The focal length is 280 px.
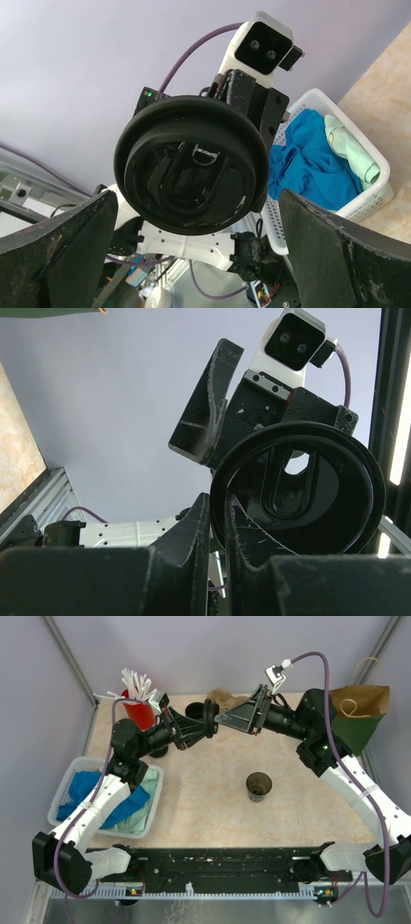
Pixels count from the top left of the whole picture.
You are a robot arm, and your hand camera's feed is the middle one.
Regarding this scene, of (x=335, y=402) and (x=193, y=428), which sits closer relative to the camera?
(x=193, y=428)

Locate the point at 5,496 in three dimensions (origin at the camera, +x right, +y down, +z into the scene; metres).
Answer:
(-0.410, 0.071, 0.583)

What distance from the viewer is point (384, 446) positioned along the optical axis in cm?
269.6

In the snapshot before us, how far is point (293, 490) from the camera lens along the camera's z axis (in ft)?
0.52

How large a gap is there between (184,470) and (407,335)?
7.849ft

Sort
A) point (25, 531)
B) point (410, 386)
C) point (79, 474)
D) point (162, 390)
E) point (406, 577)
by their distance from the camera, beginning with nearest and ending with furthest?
point (406, 577), point (25, 531), point (162, 390), point (79, 474), point (410, 386)

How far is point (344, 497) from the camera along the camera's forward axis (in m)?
0.15

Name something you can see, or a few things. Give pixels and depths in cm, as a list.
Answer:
- lid (297, 487): 16.0 cm

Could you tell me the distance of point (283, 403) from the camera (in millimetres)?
254

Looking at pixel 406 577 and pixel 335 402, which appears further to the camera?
pixel 335 402

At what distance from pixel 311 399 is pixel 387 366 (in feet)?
9.28

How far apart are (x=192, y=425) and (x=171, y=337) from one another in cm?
56.7

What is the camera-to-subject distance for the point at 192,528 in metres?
0.10

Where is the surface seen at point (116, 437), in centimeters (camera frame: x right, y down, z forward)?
(-25.4, -7.1, 80.6)

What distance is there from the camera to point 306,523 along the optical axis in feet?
0.52

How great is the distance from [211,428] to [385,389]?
9.798 feet

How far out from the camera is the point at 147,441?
2.684 feet

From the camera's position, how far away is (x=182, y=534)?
0.289ft
